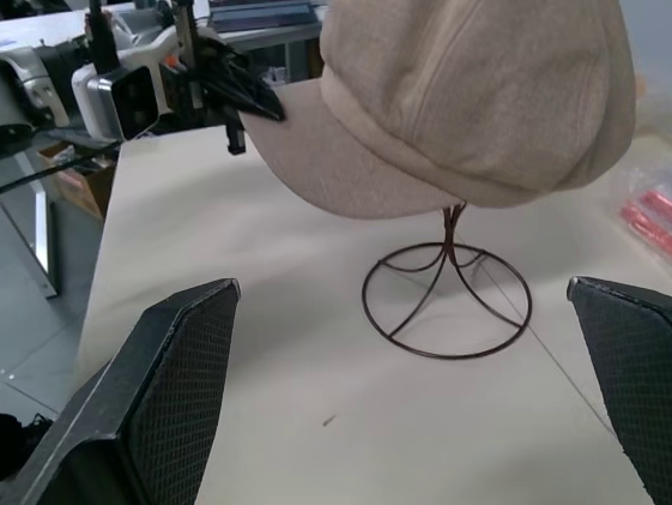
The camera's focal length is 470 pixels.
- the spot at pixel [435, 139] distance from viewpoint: 0.256 meters.
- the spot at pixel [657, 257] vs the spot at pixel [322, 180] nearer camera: The spot at pixel [322, 180].
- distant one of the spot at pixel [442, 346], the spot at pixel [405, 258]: The spot at pixel [405, 258].
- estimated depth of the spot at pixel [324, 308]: 0.427 meters.
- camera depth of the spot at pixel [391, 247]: 0.482 meters.
